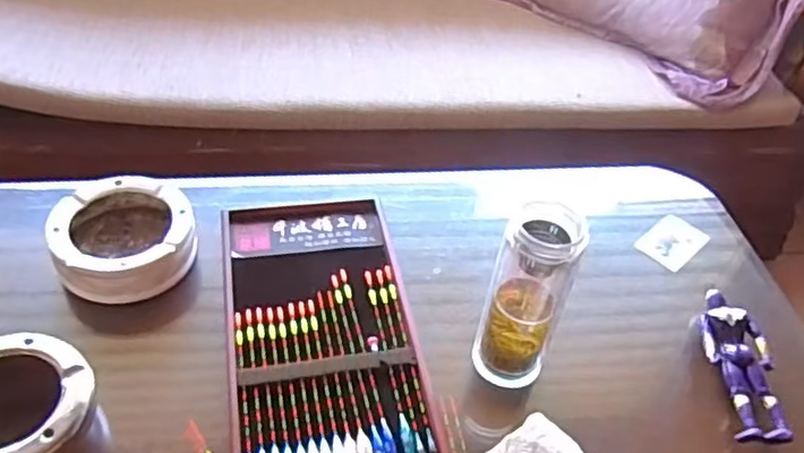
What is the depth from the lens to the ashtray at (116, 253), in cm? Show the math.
Edge pixels: (45, 239), (198, 239)
Real size across the view ≈ 16.2 cm
Size in pixels = 198 - 45 = 153 px
Focal length ≈ 700 px
Depth = focal length × real size / size in pixels = 700 × 16.2 / 153 = 74.1 cm
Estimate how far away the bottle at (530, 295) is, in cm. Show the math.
Edge pixels: (559, 203), (492, 383)
Real size across the view ≈ 17.7 cm
Size in pixels = √((559 - 492)² + (383 - 203)²) = 192 px
Depth = focal length × real size / size in pixels = 700 × 17.7 / 192 = 64.5 cm
